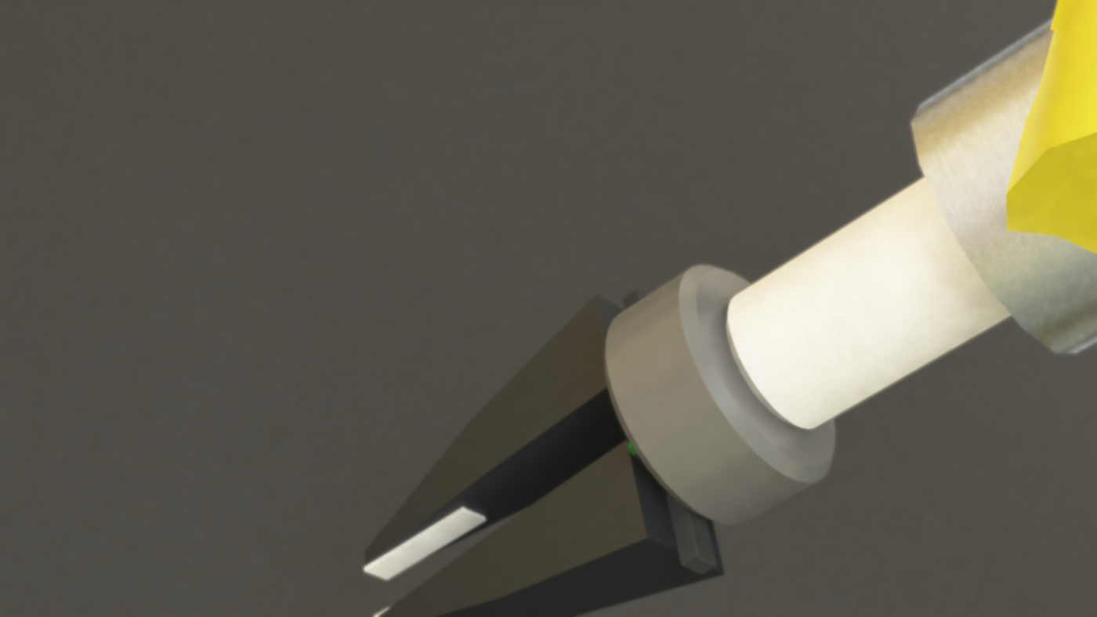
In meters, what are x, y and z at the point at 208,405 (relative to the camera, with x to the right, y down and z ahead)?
(-0.134, 0.039, 0.757)

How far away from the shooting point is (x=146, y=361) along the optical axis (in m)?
0.767

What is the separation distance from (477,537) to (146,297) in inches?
6.82

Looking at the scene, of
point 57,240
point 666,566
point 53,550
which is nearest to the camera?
point 666,566

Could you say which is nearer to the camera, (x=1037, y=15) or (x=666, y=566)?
(x=666, y=566)

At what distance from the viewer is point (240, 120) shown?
82.3 cm

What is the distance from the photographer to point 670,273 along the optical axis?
784 millimetres

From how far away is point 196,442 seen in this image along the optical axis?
74.9 cm

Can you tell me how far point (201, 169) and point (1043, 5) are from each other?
37.6 centimetres

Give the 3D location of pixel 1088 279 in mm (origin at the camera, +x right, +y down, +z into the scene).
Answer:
(124, -7, 439)

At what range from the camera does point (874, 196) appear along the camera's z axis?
0.801 m

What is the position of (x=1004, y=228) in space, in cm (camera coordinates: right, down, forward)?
(10.4, -1.8, 43.9)

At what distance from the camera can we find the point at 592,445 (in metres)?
0.545

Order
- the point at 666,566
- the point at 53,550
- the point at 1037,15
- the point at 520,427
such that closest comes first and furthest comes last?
the point at 666,566, the point at 520,427, the point at 53,550, the point at 1037,15

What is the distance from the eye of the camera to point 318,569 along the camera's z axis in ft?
2.371

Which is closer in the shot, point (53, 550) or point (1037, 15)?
point (53, 550)

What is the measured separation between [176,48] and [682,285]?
16.15 inches

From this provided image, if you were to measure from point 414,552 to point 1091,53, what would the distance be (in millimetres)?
259

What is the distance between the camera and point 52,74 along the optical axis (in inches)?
32.92

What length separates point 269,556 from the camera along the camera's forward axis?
28.56 inches

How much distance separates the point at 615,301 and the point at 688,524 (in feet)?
0.932

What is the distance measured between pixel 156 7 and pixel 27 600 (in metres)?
0.280

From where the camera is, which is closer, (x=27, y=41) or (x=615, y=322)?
(x=615, y=322)
